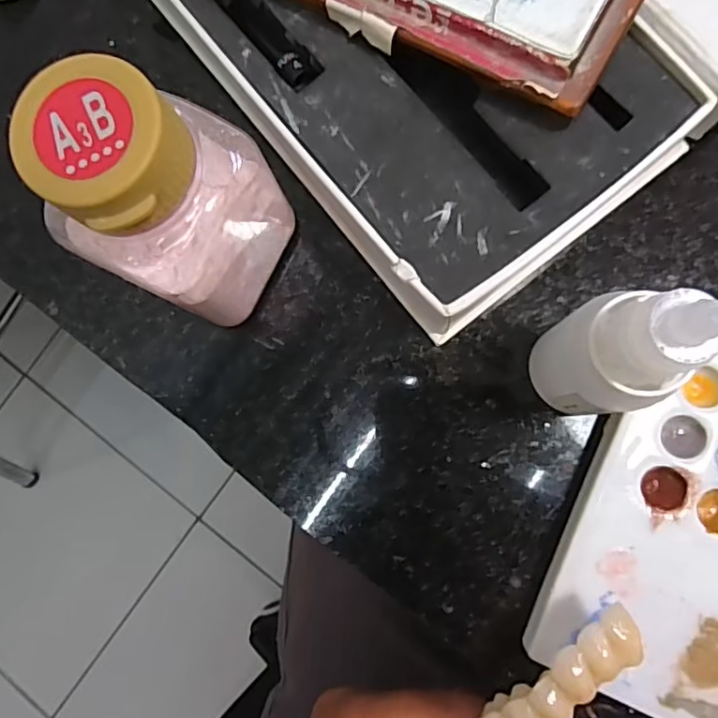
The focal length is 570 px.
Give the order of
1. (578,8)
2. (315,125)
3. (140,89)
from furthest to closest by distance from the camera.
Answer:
(315,125) → (578,8) → (140,89)

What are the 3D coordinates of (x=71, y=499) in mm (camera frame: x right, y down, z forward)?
(-618, 301, 1218)

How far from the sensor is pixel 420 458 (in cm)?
16.0

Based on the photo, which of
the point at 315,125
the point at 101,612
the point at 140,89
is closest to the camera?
the point at 140,89

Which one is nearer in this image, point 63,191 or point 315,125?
point 63,191

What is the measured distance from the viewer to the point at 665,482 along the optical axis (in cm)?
14.4

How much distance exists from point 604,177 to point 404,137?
0.05 metres

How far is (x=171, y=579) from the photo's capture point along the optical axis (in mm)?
1011

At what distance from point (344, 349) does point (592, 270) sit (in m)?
0.07

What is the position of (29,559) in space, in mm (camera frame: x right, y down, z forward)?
(-683, 415, 1172)

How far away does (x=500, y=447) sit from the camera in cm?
15.8

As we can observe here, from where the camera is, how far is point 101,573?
1283 millimetres

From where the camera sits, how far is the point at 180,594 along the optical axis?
1015 millimetres

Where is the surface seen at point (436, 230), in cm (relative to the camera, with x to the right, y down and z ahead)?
(1.9, -3.2, 14.3)

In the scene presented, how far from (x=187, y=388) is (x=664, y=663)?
0.14 m

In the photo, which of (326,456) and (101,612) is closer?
(326,456)

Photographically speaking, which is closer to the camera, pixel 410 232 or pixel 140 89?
pixel 140 89

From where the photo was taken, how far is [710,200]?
0.16 m

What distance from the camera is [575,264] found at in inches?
6.36

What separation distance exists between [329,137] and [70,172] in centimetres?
6.9

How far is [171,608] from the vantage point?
100.4 centimetres

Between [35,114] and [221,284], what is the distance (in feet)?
0.17

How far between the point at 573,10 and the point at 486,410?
0.10 metres
